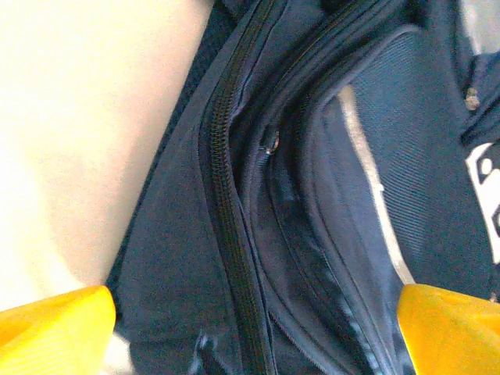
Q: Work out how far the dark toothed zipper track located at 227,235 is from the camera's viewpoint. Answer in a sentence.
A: Along the camera's viewing axis, the dark toothed zipper track located at 227,235 is 115 mm out.
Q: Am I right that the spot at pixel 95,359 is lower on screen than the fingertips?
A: Yes.
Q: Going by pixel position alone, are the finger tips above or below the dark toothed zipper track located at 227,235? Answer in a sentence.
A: In the frame, the finger tips are below the dark toothed zipper track located at 227,235.
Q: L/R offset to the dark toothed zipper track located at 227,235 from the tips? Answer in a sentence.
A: Measured left/right from the fingertips, the dark toothed zipper track located at 227,235 sits 11 mm to the left.
